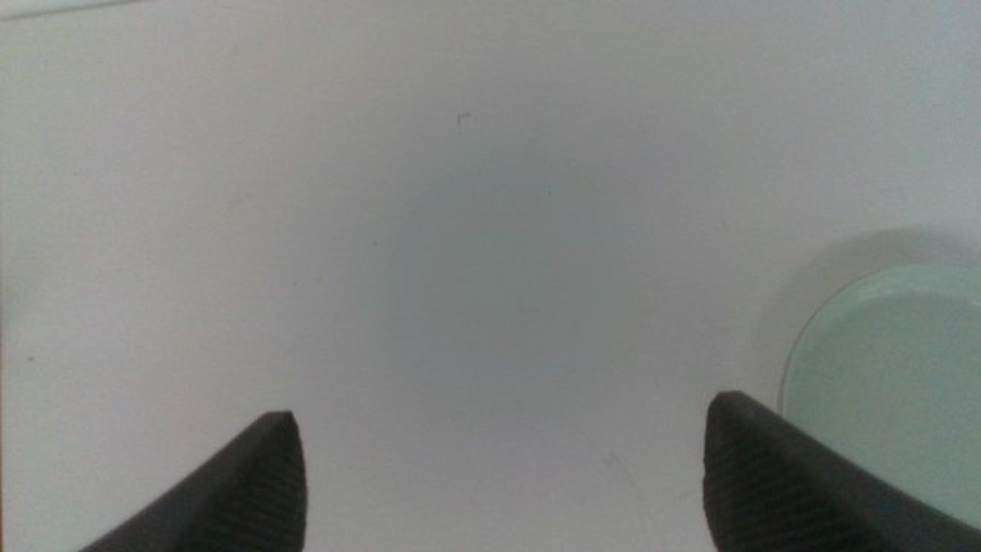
> Does the green bowl at column 898, row 382 lie left or right of the jaws?
right
> How much further along its pointing direction must the tool tip go to reach the level of the green bowl at column 898, row 382 in cm? Digits only.
24.1
